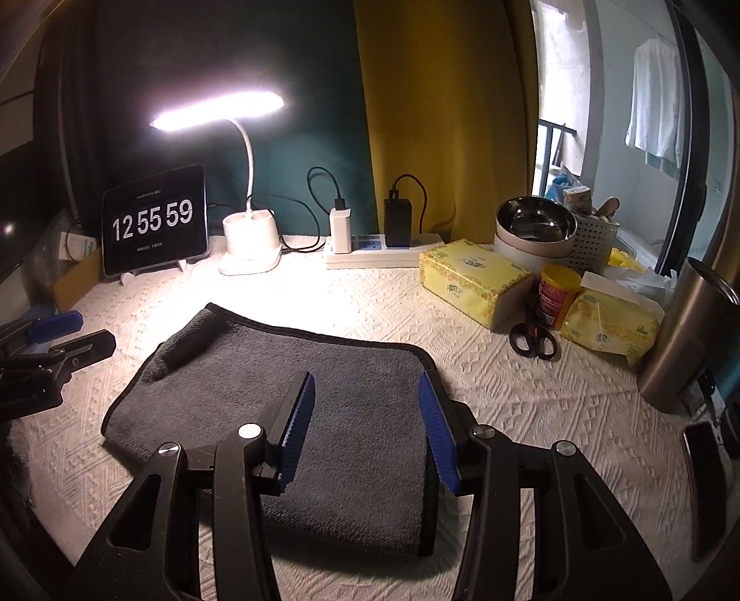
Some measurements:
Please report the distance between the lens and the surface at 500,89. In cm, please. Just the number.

28.8

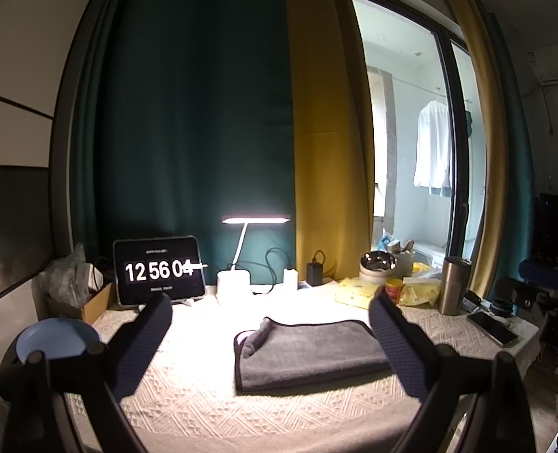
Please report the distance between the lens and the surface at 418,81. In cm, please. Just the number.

219.4

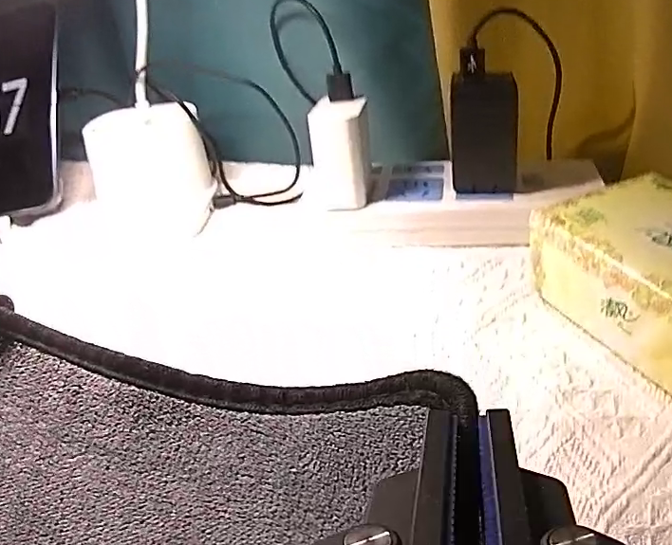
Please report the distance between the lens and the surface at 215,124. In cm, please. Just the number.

43.5

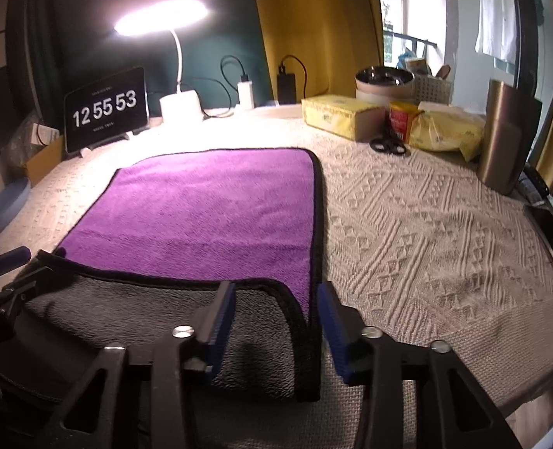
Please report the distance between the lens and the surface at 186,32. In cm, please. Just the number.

38.4

